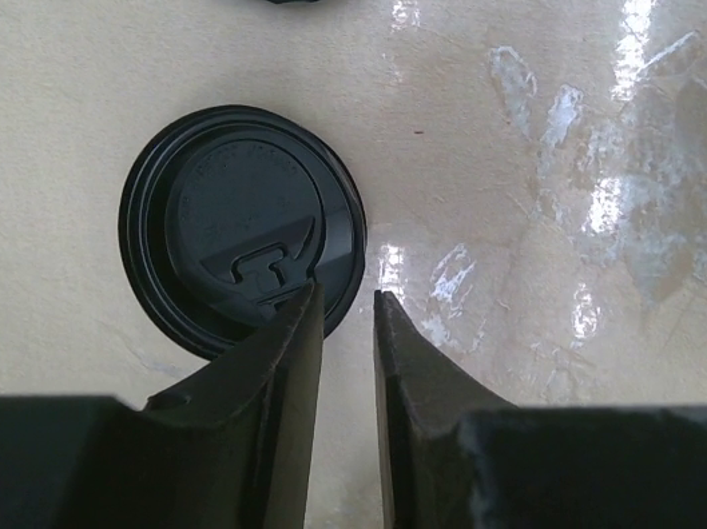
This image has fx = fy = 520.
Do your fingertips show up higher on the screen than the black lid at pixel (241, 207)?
no
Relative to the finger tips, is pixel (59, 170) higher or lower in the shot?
higher
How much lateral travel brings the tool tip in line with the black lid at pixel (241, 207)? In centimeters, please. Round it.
4 centimeters left
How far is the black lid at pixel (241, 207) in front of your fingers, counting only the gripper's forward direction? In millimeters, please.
52 millimeters
